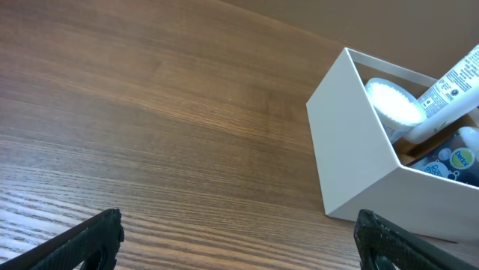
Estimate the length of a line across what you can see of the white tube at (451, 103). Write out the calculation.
Real span ≈ 5.1 cm
Edges: (434, 84), (462, 115)
Span in the image = sqrt((462 - 434)^2 + (115 - 84)^2) = 42 px
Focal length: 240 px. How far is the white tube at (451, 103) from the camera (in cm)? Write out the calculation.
Depth = focal length * real span / span in the image = 240 * 5.1 / 42 = 29.1 cm
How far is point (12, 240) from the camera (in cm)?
17.2
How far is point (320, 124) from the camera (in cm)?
32.2
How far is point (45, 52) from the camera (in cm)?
29.1
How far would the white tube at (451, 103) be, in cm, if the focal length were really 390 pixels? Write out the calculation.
Depth = focal length * real span / span in the image = 390 * 5.1 / 42 = 47.4 cm
